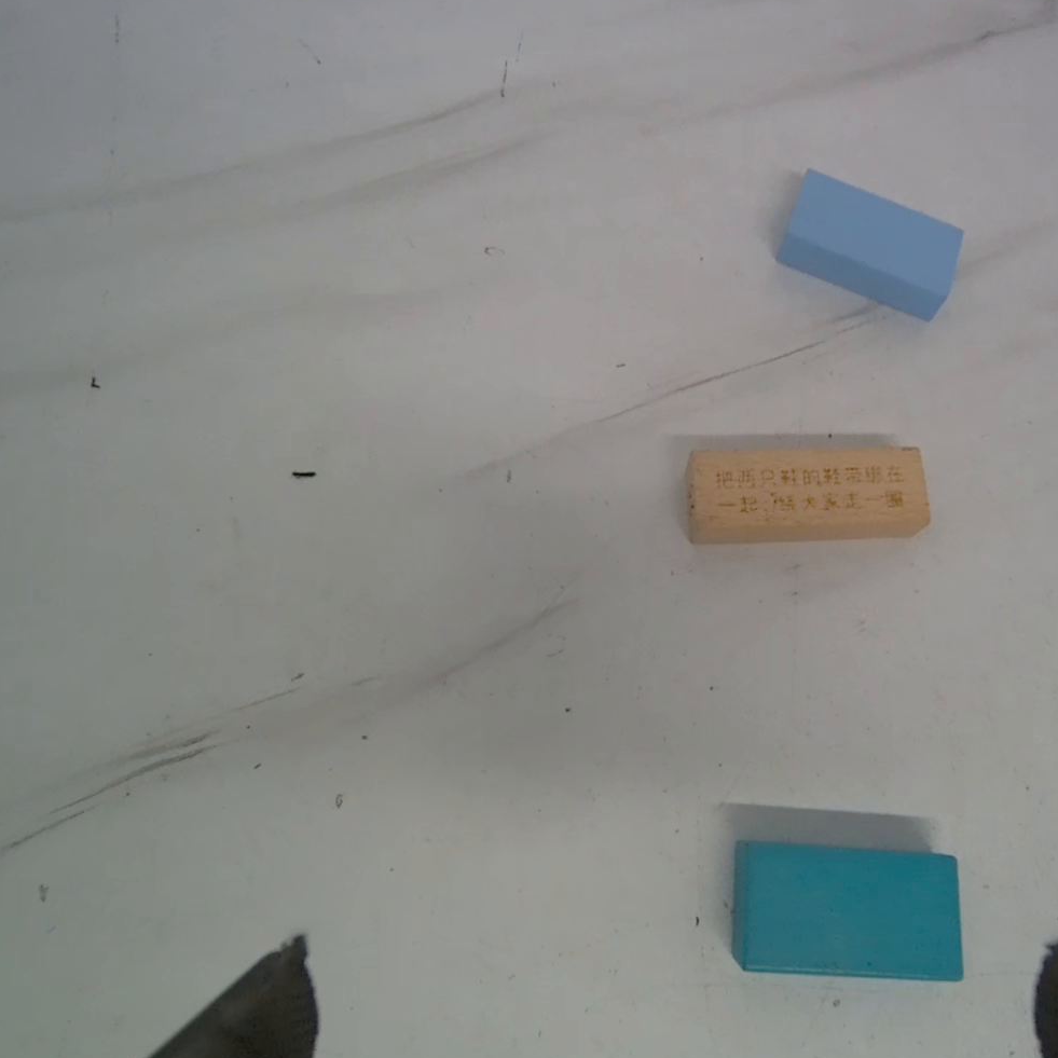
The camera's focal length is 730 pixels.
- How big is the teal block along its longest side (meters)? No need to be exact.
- Roughly 0.06 m
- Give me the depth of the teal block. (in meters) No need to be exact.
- Roughly 0.19 m
